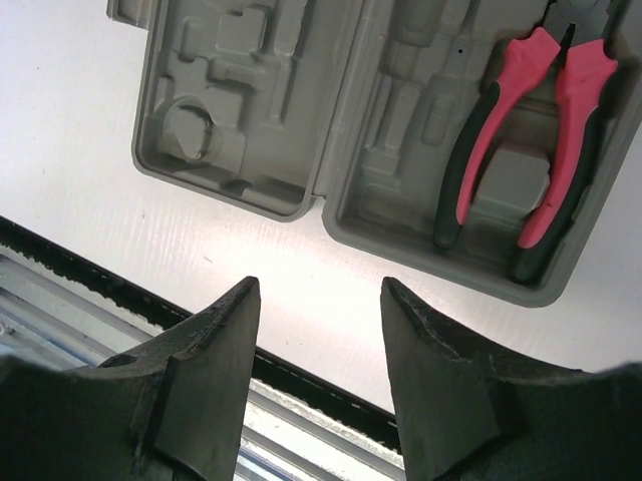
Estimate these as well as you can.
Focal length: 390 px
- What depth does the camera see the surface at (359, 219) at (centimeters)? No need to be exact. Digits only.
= 21
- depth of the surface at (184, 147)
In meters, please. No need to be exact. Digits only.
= 0.24
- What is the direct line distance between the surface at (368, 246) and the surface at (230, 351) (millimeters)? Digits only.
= 118
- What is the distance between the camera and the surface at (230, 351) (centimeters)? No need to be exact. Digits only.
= 10
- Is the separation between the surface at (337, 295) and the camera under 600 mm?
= Yep
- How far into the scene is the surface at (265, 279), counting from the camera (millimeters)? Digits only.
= 252
